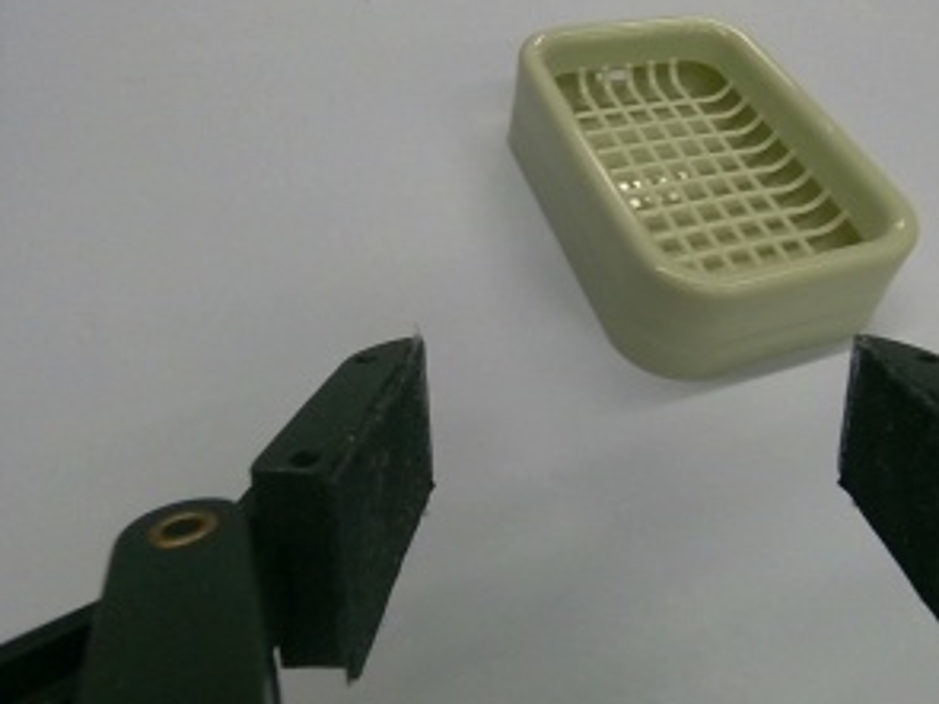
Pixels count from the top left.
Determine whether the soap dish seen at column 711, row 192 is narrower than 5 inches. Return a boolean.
true
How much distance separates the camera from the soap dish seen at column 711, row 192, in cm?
around 21.1 centimeters
